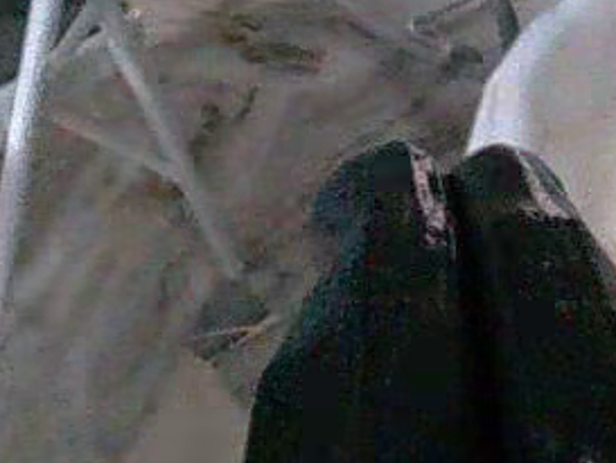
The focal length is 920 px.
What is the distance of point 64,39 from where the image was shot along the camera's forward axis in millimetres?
690

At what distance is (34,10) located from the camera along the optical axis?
0.656 meters

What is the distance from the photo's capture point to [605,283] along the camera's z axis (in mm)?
71

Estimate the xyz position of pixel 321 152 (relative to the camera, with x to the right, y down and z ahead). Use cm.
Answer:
(1.7, -10.5, 121.0)

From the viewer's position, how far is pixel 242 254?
1095 mm

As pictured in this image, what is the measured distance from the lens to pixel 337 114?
1263 millimetres

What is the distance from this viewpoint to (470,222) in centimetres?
8.0

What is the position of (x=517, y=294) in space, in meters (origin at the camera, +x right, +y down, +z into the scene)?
(0.016, 0.005, 0.069)

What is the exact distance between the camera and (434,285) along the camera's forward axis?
7.0 centimetres

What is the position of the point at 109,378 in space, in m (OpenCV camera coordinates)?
(-0.207, 0.151, 0.988)

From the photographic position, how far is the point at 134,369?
3.263 ft

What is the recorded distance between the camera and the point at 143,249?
3.639 feet
